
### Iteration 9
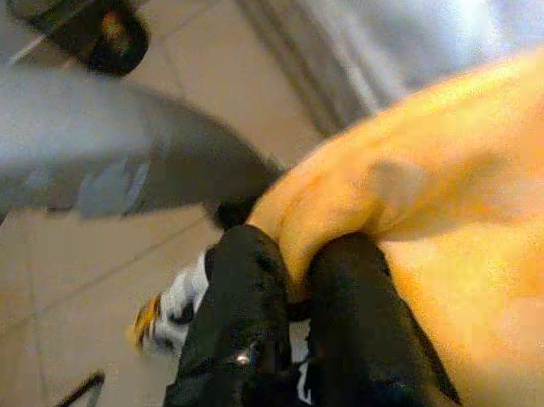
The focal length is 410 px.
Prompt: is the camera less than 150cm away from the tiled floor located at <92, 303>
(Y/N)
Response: Y.

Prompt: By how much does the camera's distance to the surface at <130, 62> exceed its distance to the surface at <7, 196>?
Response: 79.2cm.

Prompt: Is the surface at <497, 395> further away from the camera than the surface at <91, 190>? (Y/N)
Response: N.

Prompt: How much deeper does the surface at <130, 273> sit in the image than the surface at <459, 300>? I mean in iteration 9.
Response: 78.2cm.


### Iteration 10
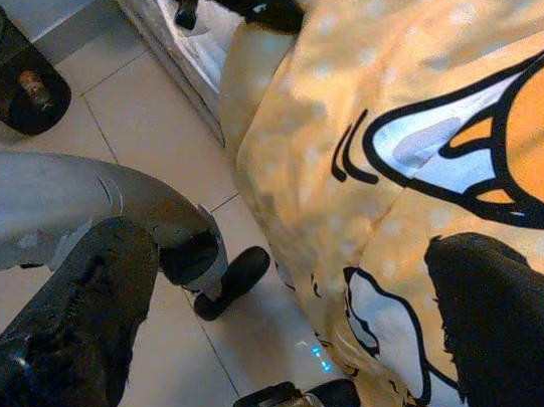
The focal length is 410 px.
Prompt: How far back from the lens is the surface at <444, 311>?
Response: 9.8cm.

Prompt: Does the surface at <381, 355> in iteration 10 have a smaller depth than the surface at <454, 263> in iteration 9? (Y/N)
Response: N.

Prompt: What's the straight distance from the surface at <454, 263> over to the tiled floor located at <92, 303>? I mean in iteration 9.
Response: 92.0cm.

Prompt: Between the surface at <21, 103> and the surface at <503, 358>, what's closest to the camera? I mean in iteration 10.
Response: The surface at <503, 358>.

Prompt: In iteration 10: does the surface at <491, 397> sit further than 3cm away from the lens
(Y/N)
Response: Y.

